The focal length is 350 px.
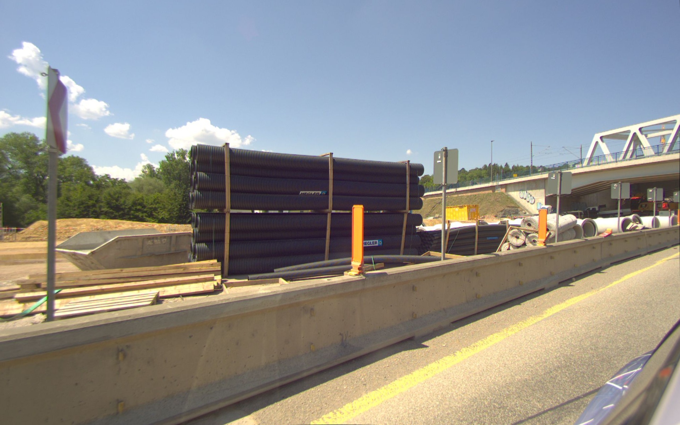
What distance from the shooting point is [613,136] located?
68.4m

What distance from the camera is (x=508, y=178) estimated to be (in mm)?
65408

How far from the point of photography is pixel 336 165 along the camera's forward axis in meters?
8.61

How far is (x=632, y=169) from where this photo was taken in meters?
45.6

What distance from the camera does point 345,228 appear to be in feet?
29.8

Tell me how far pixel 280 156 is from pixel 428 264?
15.0ft

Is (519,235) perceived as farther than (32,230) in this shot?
No

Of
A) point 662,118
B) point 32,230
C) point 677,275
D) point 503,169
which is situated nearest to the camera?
point 677,275

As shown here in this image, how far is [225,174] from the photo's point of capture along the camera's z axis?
728 centimetres

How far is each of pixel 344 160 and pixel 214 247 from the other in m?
3.60

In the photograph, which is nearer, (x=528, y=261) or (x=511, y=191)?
(x=528, y=261)

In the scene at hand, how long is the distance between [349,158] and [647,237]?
11142 millimetres

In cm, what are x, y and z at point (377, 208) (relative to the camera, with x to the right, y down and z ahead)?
(110, 0, 928)

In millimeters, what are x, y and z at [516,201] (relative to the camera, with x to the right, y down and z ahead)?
(31693, -1152, 61503)

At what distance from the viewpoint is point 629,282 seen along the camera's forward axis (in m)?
7.11

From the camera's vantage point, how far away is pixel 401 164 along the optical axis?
954cm

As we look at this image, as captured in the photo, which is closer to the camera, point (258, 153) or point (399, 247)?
point (258, 153)

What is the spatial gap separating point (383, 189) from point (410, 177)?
3.42 ft

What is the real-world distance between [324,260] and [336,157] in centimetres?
242

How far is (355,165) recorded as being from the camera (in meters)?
8.84

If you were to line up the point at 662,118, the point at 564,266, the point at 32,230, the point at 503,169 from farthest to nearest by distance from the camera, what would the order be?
the point at 503,169 → the point at 662,118 → the point at 32,230 → the point at 564,266

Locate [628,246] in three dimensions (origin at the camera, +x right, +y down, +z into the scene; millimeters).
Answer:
(9012, 1132, 10801)

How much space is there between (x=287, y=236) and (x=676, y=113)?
73.1 meters
